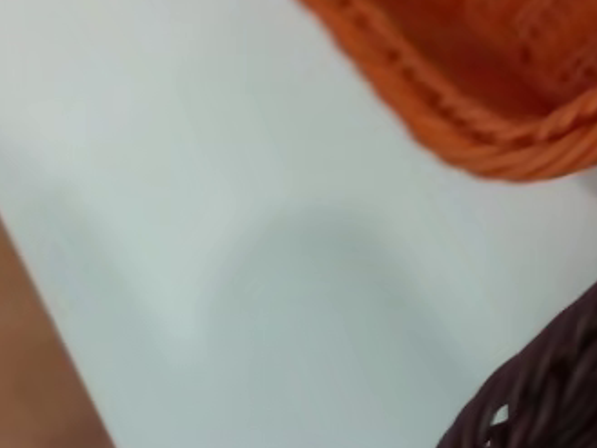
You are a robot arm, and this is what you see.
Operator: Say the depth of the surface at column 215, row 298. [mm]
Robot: Depth: 370 millimeters.
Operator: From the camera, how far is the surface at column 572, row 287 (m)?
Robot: The surface at column 572, row 287 sits about 0.325 meters away.
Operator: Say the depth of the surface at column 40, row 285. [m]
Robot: It's 0.400 meters away.
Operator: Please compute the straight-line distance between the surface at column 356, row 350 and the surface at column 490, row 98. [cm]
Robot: About 10.7 centimeters apart.
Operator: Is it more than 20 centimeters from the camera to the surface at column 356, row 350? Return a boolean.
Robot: True
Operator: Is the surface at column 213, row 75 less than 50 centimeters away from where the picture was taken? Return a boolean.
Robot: True
